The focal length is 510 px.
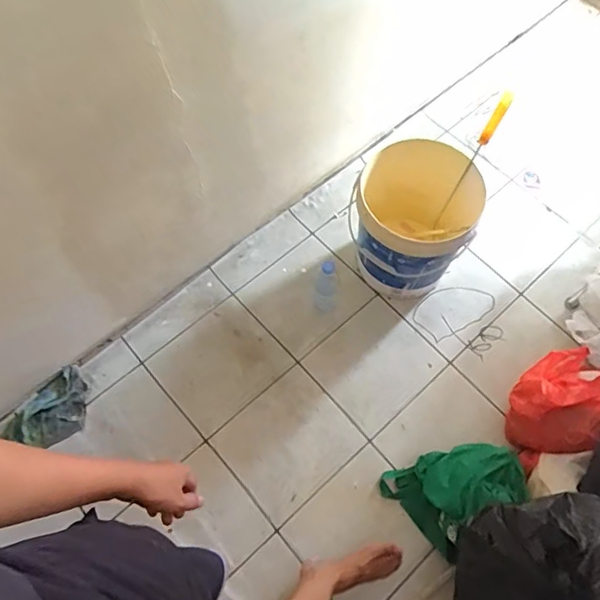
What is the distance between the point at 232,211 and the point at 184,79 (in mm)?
467

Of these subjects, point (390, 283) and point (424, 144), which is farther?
point (390, 283)

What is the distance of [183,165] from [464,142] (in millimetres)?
1060

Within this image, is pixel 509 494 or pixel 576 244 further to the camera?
pixel 576 244

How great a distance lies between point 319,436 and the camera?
4.558 ft

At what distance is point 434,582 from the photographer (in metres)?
1.218

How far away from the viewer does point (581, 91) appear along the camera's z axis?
1.986 meters

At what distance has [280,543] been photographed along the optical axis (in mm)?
1280

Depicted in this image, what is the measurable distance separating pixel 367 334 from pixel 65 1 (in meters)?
1.049

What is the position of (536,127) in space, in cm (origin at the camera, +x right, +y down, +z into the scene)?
(89.3, -65.1, 187.4)

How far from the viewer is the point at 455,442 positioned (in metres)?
1.351

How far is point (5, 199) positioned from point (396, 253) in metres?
0.912

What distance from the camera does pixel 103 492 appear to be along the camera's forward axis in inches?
22.68

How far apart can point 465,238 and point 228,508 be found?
2.936ft

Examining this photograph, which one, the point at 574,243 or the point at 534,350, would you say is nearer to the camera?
the point at 534,350

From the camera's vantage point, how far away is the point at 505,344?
1.466 m

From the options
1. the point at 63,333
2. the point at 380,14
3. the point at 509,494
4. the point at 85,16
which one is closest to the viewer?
the point at 85,16

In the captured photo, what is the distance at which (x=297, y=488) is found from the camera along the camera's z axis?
1.337m

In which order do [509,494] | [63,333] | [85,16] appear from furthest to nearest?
[63,333], [509,494], [85,16]

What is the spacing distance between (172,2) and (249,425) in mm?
1009

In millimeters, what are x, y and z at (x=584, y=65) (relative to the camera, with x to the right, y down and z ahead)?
(1154, -950, 2002)

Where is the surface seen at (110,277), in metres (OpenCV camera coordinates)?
(-0.514, -0.062, 1.424)

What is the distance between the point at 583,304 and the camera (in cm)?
147.1
